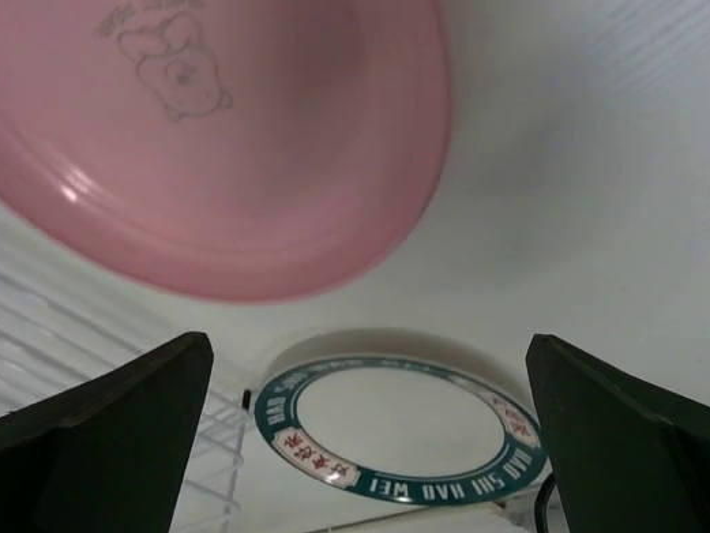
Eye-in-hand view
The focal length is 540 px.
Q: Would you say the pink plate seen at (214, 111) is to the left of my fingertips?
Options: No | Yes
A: Yes
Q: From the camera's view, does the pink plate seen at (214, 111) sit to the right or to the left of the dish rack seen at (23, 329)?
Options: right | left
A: right
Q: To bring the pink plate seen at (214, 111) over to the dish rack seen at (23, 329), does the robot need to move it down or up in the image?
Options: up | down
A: down
